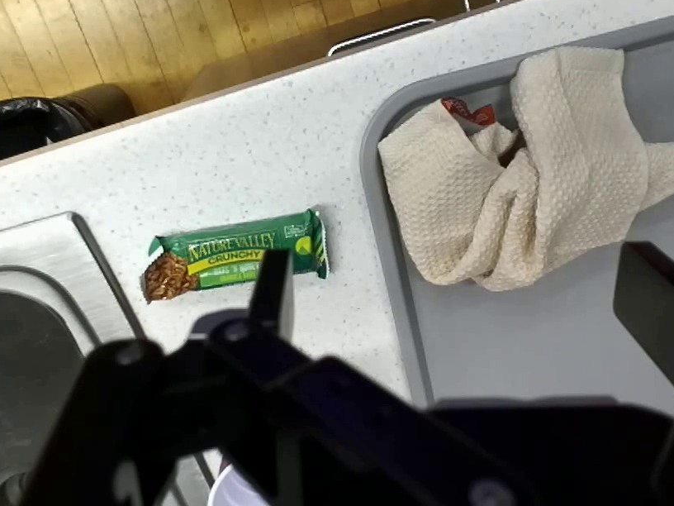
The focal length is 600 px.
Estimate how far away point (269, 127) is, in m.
0.42
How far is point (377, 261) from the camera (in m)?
0.47
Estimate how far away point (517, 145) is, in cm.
42.0
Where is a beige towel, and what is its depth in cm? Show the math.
Position in the image: (496, 221)
Endpoints: (400, 232), (630, 121)
Size in pixels = sqrt((630 - 400)**2 + (232 - 121)**2) = 255 px
Physical size ~ 18.2 cm
Distance from the camera = focal length * physical size / size in pixels = 600 * 18.2 / 255 = 42.8 cm
